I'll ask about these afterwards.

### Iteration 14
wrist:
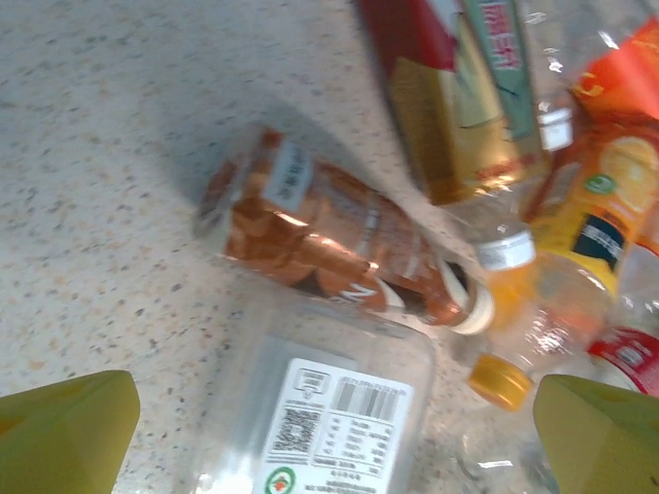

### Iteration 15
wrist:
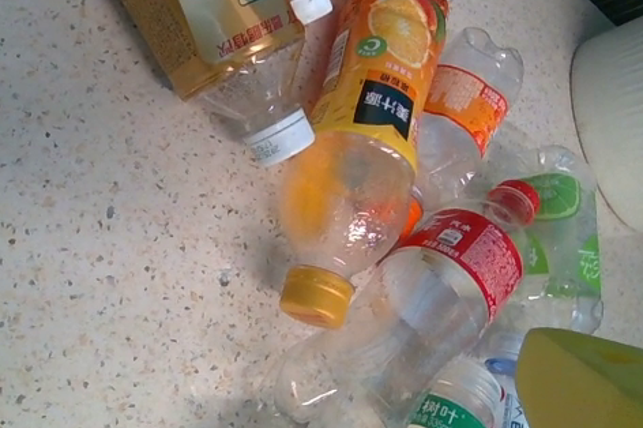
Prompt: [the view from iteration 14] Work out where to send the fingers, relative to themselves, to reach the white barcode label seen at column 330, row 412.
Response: Left by 0 centimeters, down by 6 centimeters, forward by 4 centimeters.

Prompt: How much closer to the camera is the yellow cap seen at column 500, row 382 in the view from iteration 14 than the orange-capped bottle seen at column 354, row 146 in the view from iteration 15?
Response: 4 centimeters.

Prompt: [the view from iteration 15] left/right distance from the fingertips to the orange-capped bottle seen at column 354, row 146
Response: Right by 5 centimeters.

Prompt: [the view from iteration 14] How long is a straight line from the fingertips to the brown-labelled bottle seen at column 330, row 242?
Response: 7 centimeters.

